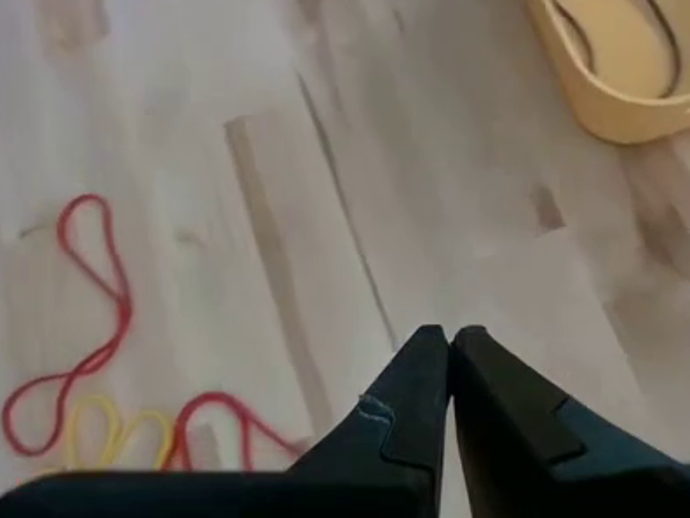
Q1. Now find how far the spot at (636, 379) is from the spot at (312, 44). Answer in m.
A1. About 0.21 m.

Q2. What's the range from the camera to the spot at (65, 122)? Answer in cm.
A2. About 32 cm.

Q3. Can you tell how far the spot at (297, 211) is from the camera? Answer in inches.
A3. About 11 in.

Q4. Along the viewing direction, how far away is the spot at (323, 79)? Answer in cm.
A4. About 28 cm.

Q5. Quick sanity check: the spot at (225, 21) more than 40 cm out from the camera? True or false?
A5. False.

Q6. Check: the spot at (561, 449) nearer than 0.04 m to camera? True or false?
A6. False.

